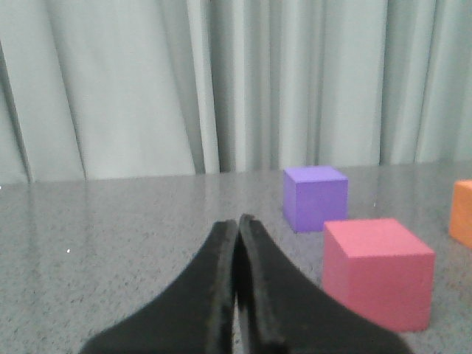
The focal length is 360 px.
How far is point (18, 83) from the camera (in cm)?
59.7
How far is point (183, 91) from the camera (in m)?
0.651
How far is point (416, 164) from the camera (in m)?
0.692
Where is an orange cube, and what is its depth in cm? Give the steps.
Pixel: (461, 210)
Endpoints: (460, 181), (460, 241)
Size in pixels = 241 - 181 = 60 px
Physical size ≈ 6.4 cm
Depth = focal length * physical size / size in pixels = 360 * 6.4 / 60 = 38.4 cm
